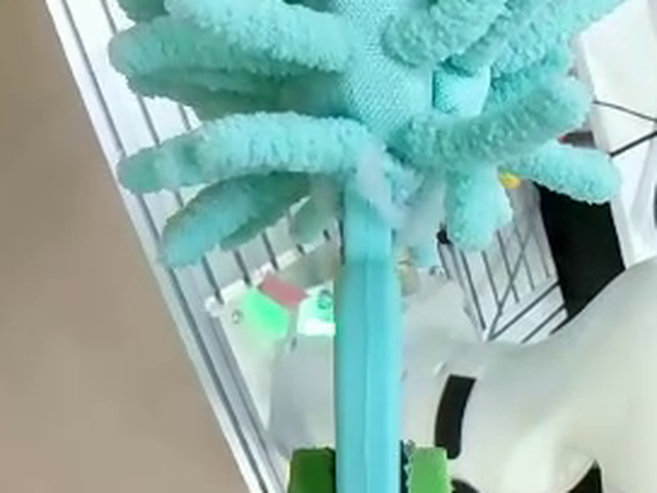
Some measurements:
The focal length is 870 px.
> Along the viewing direction, how far away is the handle at (365,395) in centimetres? A rough figure will do. Answer in JSON.
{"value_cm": 13}
